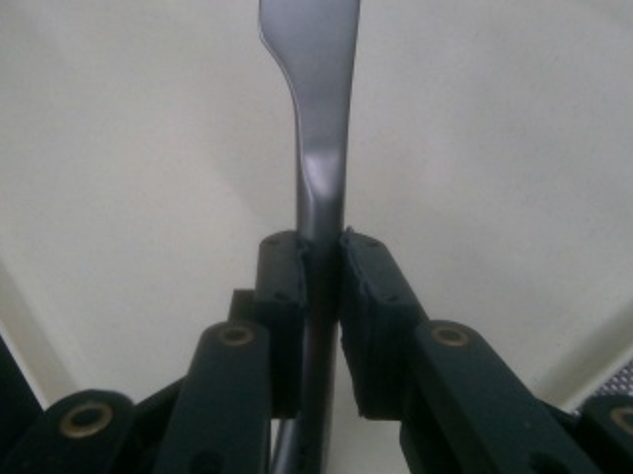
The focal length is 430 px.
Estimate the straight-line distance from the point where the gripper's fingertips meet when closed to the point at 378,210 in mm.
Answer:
55

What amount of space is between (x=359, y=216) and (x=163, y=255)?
7.9 cm

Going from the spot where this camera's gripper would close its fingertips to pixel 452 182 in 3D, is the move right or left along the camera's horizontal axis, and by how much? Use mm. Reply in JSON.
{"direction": "right", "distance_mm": 49}

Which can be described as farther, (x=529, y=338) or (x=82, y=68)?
(x=82, y=68)

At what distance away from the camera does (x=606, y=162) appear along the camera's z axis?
151 mm

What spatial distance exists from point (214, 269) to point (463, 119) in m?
0.11

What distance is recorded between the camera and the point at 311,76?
79mm

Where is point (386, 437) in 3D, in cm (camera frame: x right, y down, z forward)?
(2.3, 6.5, 14.2)

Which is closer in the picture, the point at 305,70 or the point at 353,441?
the point at 305,70

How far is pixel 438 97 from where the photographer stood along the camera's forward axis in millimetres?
164

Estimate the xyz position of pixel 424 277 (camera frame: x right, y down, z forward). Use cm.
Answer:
(3.7, 1.4, 15.2)

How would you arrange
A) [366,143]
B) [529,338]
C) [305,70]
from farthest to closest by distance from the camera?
[366,143], [529,338], [305,70]

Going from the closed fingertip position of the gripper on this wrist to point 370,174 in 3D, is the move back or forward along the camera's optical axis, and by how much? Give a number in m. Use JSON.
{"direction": "forward", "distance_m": 0.050}

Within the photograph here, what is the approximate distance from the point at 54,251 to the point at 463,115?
0.17 meters

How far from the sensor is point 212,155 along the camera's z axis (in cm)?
17.3

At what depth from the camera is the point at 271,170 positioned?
168 mm

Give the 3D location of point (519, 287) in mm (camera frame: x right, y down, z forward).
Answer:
(66, 17, 146)

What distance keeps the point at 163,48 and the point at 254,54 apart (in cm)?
4.3

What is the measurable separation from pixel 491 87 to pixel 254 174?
0.306ft

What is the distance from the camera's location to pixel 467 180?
0.514 ft

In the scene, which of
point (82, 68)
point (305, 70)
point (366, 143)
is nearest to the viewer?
point (305, 70)

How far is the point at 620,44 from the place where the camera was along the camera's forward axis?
0.16 metres

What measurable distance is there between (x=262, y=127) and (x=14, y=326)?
129mm

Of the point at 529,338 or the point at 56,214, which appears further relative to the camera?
the point at 56,214

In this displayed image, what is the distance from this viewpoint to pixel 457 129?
161 millimetres

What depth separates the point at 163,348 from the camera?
16.1cm

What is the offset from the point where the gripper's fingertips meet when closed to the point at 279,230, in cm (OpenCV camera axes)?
(-1.3, -1.1, 5.1)
